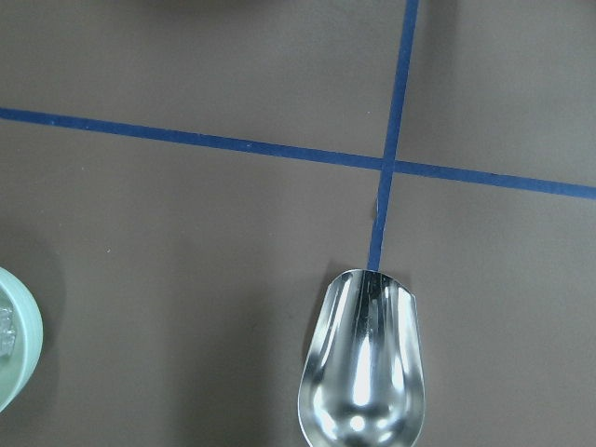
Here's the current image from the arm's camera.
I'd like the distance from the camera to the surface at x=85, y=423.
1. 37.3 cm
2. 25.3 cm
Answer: 1
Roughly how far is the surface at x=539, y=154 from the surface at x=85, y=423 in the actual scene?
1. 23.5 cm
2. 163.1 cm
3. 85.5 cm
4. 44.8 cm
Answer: 4
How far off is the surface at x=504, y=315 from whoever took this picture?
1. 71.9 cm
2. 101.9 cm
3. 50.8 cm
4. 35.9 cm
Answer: 4
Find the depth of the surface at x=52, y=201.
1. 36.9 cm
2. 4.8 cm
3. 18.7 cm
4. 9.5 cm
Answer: 1
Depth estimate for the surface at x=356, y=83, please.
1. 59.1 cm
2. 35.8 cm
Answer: 2
